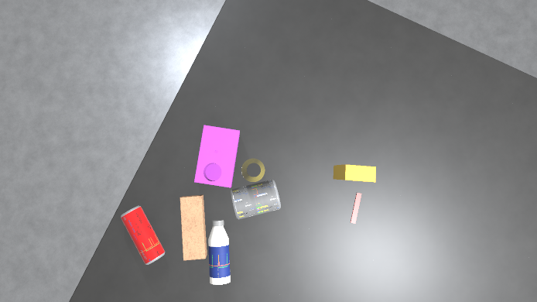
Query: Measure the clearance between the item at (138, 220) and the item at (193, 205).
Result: 5 centimetres
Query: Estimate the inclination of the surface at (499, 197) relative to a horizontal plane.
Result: 0 deg
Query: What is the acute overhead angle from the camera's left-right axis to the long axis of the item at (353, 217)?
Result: 76 deg
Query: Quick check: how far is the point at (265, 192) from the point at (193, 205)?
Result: 18 centimetres
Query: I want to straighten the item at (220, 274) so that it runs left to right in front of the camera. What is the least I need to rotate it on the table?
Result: 87 deg
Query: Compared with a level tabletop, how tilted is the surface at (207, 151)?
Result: 0 deg
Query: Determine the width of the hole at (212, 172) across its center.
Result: 4 centimetres
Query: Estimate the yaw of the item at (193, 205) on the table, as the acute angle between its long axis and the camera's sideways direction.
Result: 85 deg
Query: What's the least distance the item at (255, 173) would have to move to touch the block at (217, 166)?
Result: 2 centimetres
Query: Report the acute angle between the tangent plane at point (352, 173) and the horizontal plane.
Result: 0 deg
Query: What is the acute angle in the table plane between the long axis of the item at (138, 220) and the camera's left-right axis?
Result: 60 deg
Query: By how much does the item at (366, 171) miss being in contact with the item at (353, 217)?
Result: 3 centimetres
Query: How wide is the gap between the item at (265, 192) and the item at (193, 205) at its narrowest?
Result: 7 centimetres
